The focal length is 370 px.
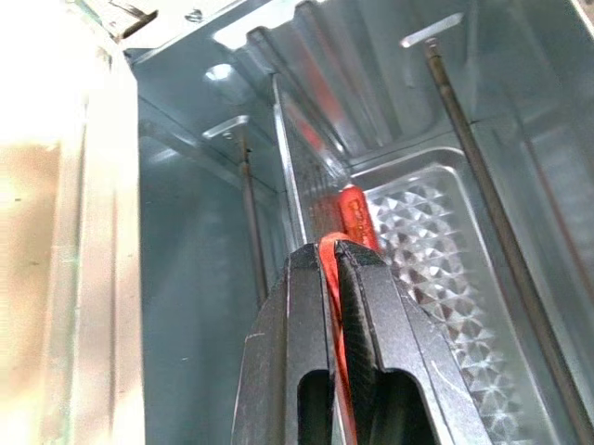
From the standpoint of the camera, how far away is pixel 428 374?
0.193 feet

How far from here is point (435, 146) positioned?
12.30 inches

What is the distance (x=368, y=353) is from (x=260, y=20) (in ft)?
0.582

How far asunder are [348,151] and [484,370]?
20.0cm

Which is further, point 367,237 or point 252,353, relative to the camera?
point 367,237

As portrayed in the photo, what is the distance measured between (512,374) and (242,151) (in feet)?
0.826

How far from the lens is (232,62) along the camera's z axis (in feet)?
0.661

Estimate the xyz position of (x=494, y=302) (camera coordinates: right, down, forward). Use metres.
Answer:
(0.154, 0.062, 0.278)

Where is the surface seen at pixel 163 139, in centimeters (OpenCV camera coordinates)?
(-8.4, -5.4, 23.7)

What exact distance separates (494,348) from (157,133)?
28.3 centimetres

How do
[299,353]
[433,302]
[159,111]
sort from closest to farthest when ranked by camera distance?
[299,353], [159,111], [433,302]

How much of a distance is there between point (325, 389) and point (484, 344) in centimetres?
26.3

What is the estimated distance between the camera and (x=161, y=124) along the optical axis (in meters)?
0.226

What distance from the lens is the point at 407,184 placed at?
0.328 m

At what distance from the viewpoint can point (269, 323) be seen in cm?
6.9

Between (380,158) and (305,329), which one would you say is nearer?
(305,329)

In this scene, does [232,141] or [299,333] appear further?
[232,141]

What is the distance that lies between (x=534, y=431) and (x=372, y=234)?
17.4 centimetres

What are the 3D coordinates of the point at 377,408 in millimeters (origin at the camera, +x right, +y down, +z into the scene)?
(14, 32, 61)

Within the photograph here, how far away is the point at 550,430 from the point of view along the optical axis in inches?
9.58

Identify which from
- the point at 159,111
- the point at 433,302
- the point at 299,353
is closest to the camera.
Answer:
the point at 299,353

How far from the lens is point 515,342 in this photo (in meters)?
0.265

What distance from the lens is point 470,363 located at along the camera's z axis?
0.274 metres
